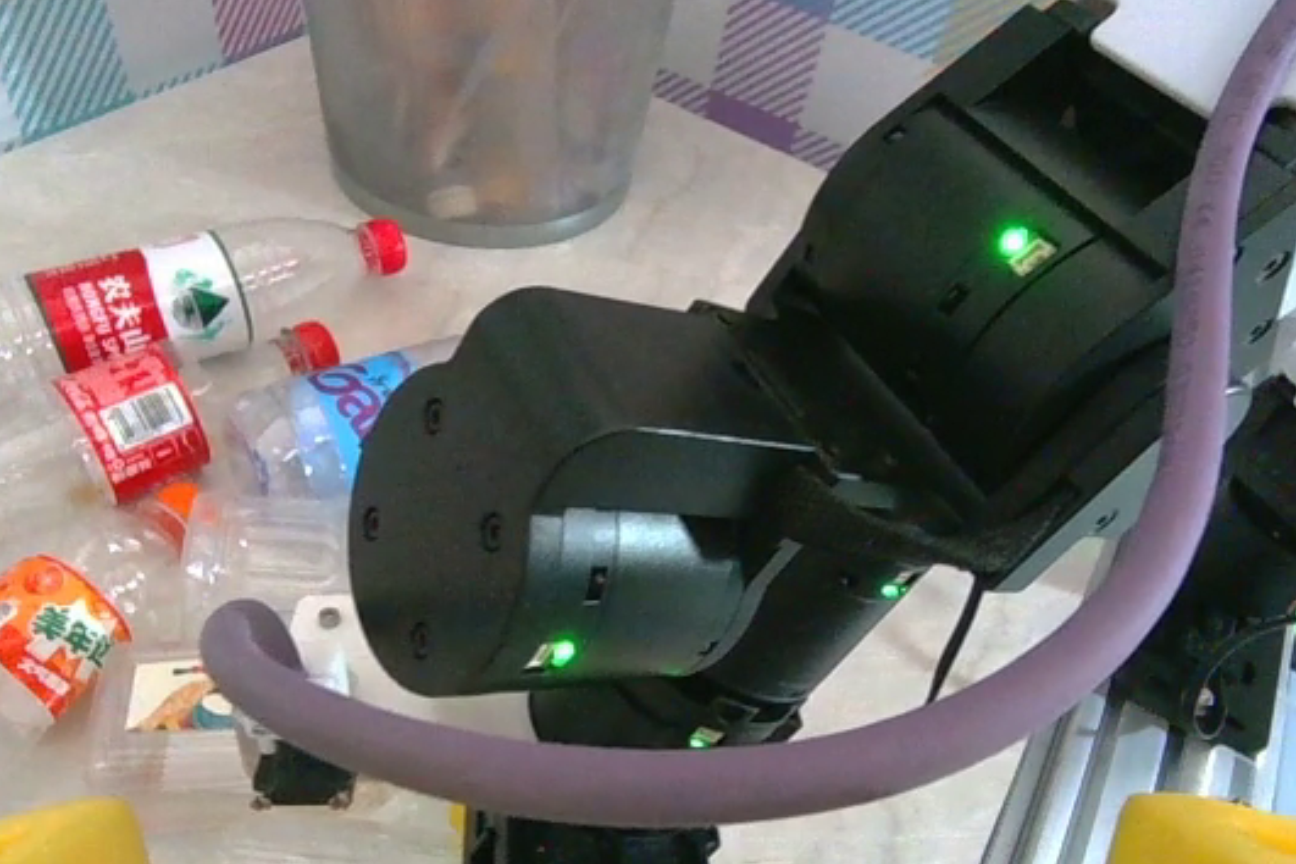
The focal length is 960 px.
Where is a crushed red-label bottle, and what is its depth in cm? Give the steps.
Position in the image: (135, 411)
Edges: (110, 361), (164, 481)
Span in the image = sqrt((164 - 110)^2 + (481 - 361)^2) = 132 px
Real span: about 5.7 cm
Depth = focal length * real span / span in the image = 960 * 5.7 / 132 = 41.5 cm
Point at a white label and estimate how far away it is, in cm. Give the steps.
Position in the image: (196, 286)
Edges: (185, 240), (215, 356)
Span in the image = sqrt((215 - 185)^2 + (356 - 240)^2) = 120 px
Real span: about 5.9 cm
Depth = focal length * real span / span in the image = 960 * 5.9 / 120 = 47.2 cm
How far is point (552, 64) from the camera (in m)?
0.539
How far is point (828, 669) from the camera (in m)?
0.216
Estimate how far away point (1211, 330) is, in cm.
13.5
